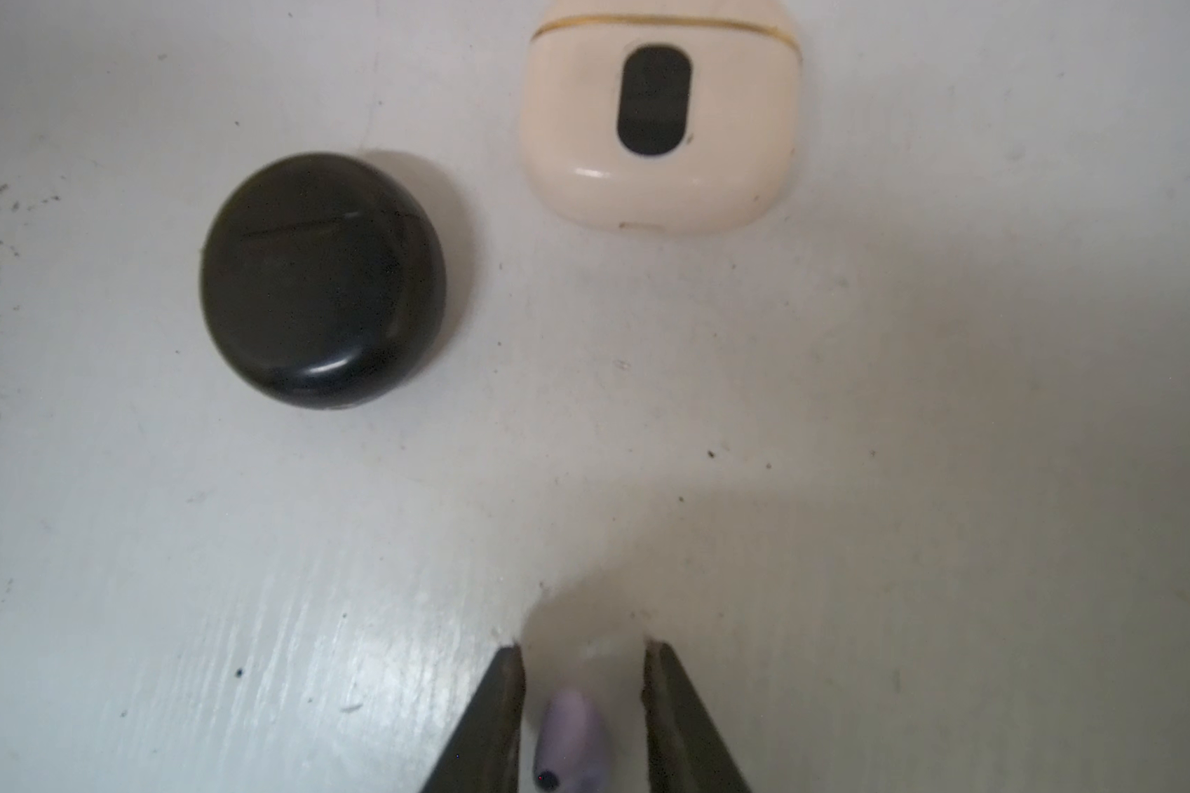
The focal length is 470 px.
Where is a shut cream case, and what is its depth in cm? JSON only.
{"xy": [657, 119], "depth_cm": 8.3}
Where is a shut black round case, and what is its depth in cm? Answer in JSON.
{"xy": [322, 280], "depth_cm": 9.1}
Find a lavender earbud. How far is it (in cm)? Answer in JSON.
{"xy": [573, 740], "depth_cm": 9.4}
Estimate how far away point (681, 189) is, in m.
0.085
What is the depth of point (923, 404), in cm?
9.7
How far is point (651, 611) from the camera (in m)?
0.099
